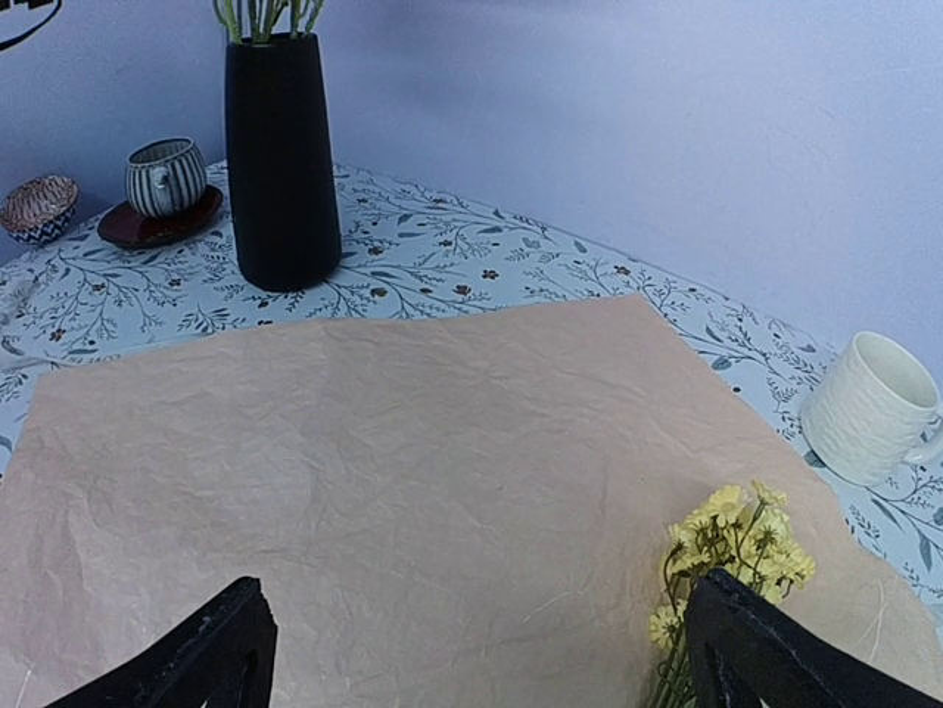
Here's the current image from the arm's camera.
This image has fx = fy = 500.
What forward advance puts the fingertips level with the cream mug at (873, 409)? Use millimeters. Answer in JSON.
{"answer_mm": 169}
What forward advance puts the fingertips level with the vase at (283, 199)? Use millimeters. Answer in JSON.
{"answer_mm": 320}
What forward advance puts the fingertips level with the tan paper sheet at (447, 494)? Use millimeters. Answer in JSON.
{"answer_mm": 156}
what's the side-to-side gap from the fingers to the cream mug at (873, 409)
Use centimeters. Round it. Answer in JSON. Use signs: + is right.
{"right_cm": 28}
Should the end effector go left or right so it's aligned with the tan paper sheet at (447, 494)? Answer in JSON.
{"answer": "left"}
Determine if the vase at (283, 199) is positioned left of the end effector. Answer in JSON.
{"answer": true}
